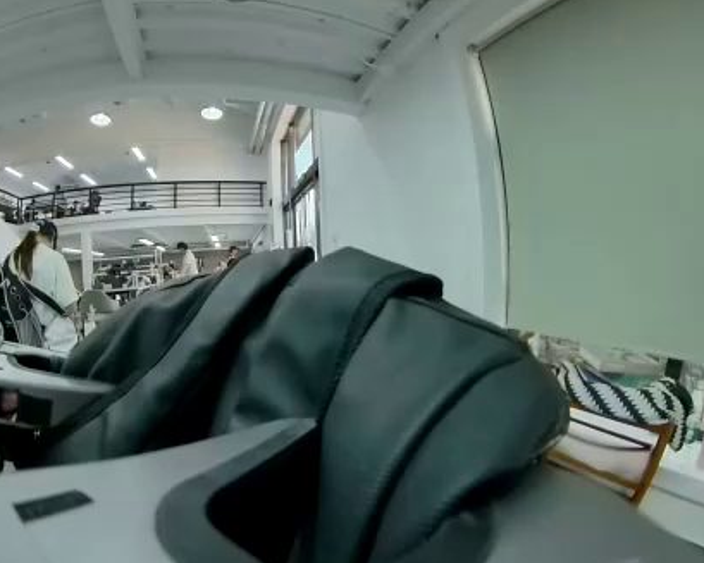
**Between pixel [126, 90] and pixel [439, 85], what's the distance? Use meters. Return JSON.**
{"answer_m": 2.33}

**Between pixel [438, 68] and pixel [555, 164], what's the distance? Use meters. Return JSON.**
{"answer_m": 0.99}

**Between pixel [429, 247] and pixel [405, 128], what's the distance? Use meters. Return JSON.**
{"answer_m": 0.95}

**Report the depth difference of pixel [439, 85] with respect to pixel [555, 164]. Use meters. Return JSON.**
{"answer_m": 0.35}

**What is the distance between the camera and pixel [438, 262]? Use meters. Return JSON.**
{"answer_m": 1.69}

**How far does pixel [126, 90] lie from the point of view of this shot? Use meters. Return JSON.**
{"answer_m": 1.35}

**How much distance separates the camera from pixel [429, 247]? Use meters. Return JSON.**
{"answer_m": 1.75}

